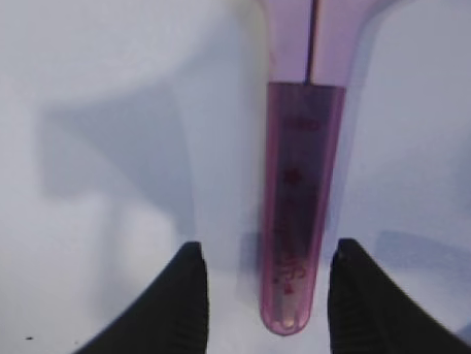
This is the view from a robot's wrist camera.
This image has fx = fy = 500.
Is the gap between the fingertips and the pink scissors seen at <317, 5> smaller than 0.025 metres? Return a boolean.

False

What move do the gripper fingers need, in their own frame, to reach the pink blade sheath seen at <304, 111> in m?

Right 0.009 metres; up 0.032 metres; forward 0.011 metres.

